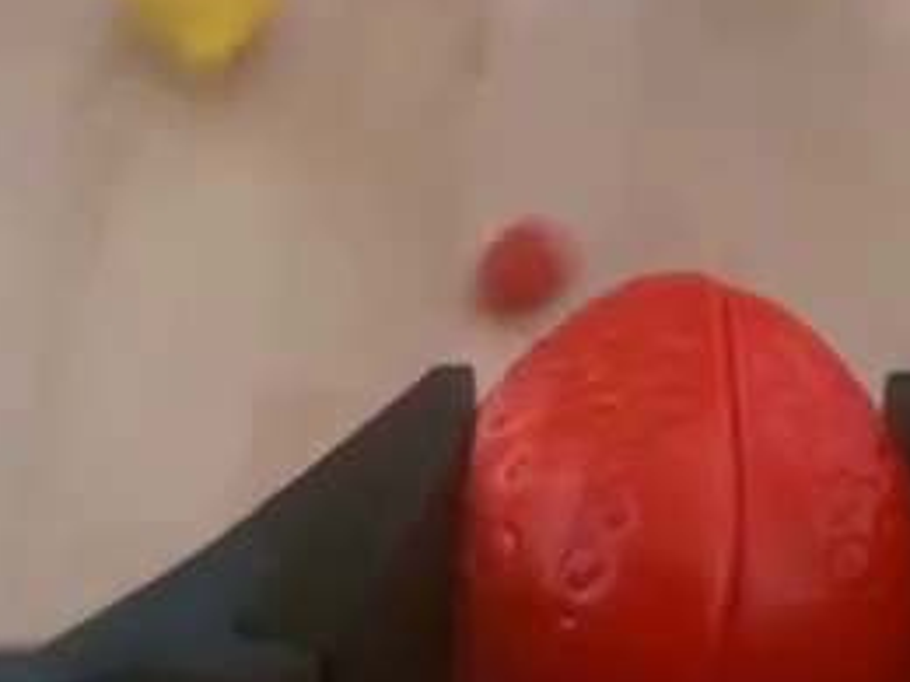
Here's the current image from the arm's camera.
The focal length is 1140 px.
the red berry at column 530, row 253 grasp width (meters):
0.025
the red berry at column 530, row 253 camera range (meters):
0.309
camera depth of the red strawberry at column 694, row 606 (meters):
0.079
